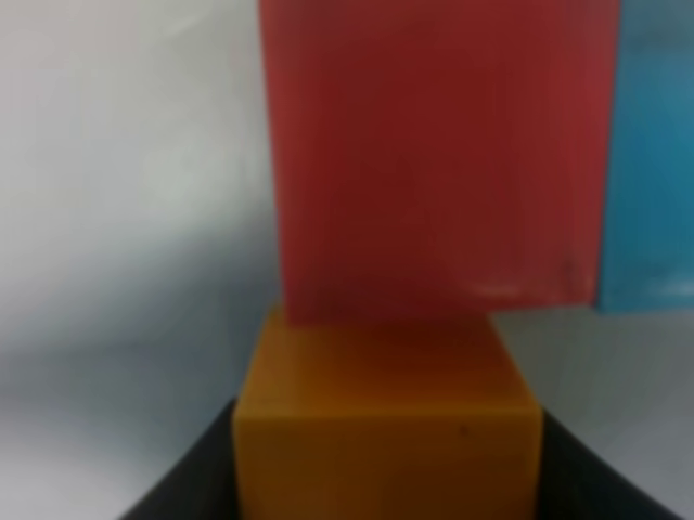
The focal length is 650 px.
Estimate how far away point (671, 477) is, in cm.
13.5
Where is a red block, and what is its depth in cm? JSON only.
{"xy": [439, 125], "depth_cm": 8.1}
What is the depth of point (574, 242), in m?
0.086
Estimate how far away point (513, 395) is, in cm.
9.2
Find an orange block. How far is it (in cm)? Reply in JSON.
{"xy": [403, 421], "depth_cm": 8.9}
